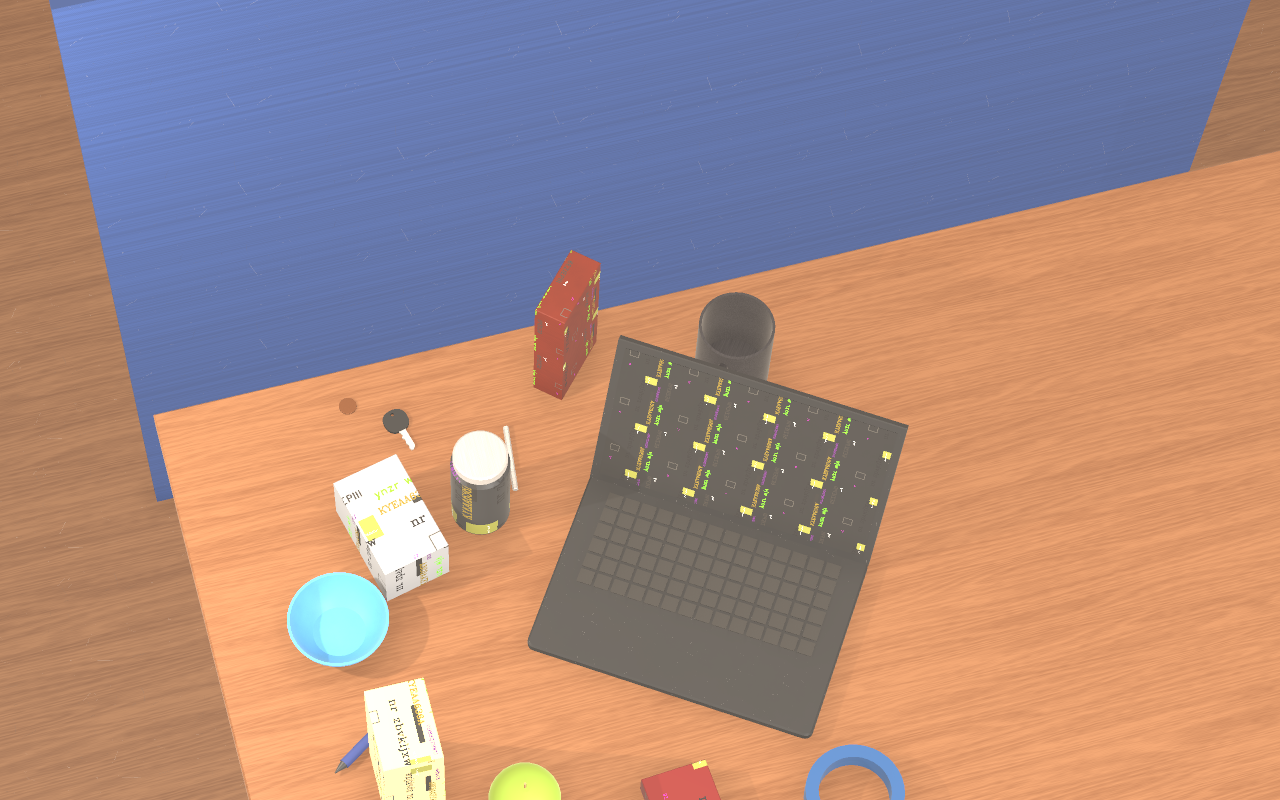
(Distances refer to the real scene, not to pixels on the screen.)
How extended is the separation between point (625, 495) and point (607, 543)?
0.061 meters

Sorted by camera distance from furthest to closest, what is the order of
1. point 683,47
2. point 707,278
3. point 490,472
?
point 707,278 > point 683,47 > point 490,472

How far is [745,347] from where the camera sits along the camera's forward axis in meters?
3.617

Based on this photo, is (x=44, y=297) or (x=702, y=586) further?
(x=44, y=297)

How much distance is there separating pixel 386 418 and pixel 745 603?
1.467 feet

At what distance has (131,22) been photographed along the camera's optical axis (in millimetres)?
3265

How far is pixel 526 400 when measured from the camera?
3581 mm

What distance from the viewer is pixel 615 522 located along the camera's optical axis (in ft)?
11.493

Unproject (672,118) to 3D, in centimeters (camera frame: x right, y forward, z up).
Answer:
(3.7, 373.0, 32.3)

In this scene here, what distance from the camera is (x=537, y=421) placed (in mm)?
3569

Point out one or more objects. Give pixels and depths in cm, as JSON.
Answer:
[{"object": "jar", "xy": [480, 482], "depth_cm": 338.9}, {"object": "key", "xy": [398, 425], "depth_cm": 355.6}]

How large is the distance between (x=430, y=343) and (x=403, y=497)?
0.620 metres

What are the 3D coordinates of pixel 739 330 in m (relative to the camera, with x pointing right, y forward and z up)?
(0.110, 3.602, 0.077)

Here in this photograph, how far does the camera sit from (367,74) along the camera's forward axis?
3.470 m

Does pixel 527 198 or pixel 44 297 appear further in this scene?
pixel 44 297

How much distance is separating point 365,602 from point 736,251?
83.8 centimetres

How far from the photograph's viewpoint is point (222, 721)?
4068 millimetres

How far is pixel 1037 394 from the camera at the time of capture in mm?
3609
